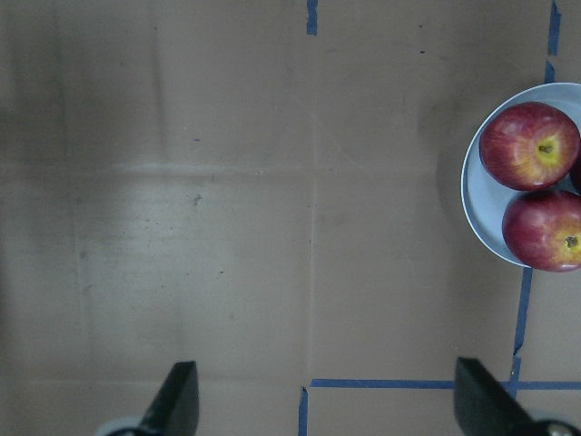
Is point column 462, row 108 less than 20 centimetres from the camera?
no
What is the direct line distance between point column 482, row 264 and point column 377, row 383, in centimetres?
17.5 centimetres
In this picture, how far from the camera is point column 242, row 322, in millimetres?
458 millimetres
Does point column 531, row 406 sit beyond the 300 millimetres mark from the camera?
yes
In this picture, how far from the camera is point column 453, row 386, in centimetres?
48.3 centimetres
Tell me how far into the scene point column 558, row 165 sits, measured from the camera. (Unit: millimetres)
360 millimetres
